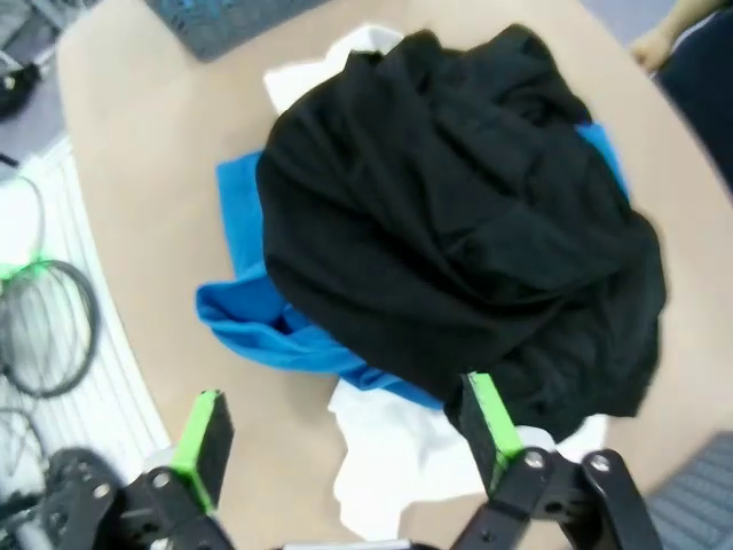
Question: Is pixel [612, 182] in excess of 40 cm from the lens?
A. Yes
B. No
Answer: B. No

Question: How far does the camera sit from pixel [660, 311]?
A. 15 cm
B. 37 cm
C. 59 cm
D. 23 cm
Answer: D. 23 cm

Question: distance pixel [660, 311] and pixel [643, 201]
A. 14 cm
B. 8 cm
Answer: A. 14 cm

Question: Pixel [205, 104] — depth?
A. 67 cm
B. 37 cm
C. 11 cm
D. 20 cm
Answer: B. 37 cm

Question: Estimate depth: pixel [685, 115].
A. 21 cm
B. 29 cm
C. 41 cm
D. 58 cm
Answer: C. 41 cm

